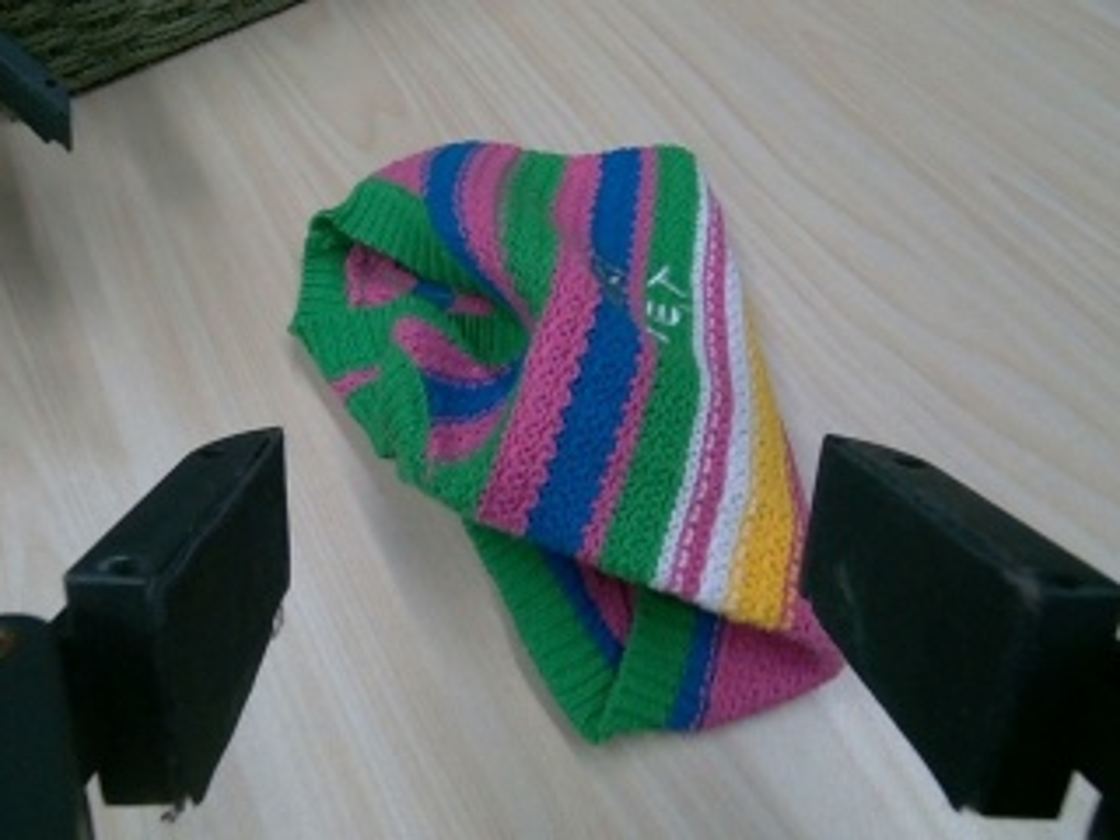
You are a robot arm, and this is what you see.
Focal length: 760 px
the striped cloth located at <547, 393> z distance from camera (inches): 7.4
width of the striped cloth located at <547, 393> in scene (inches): 4.0
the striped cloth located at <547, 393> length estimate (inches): 7.3
